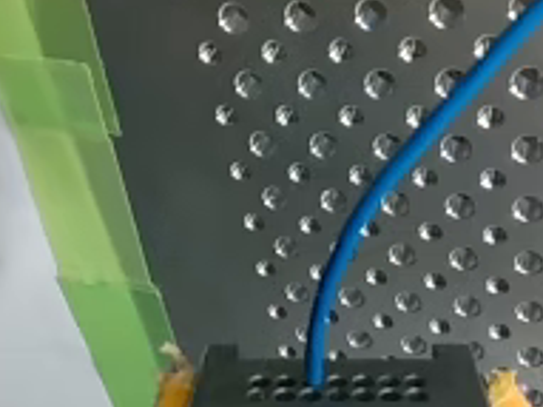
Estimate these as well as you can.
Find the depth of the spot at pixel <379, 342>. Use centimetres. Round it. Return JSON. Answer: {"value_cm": 30}
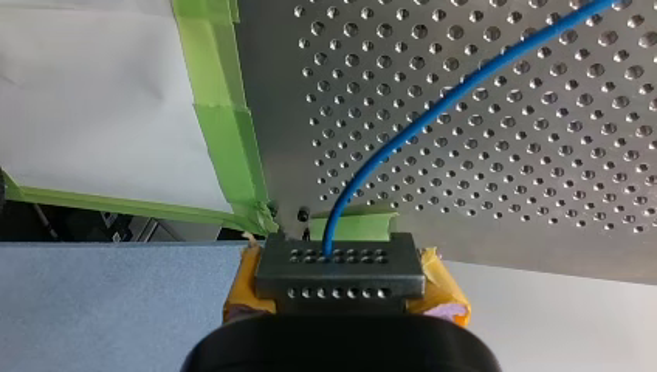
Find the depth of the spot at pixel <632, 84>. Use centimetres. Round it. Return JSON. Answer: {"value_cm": 27}
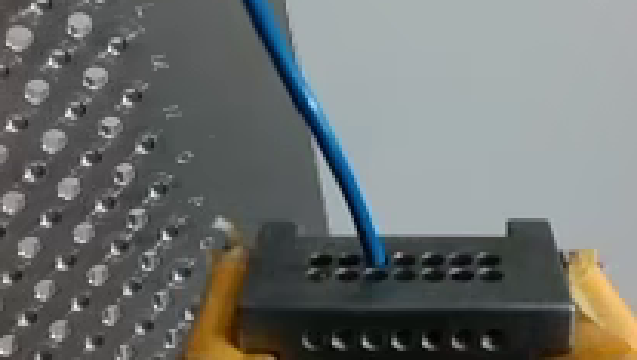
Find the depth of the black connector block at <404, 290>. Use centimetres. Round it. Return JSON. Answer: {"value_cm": 11}
